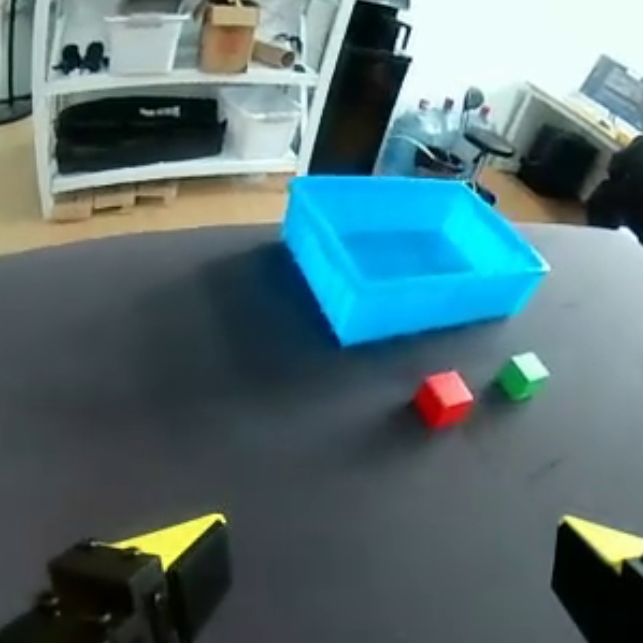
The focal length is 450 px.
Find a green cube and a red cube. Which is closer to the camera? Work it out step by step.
Green cube: pixel (525, 375), depth ≈ 38.3 cm
Red cube: pixel (444, 401), depth ≈ 33.5 cm
Comparison: 33.5 < 38.3
Answer: red cube
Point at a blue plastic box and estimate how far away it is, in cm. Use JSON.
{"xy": [396, 252], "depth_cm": 48.7}
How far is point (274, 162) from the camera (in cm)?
173.8
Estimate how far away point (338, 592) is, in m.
0.245
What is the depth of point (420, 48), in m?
1.926
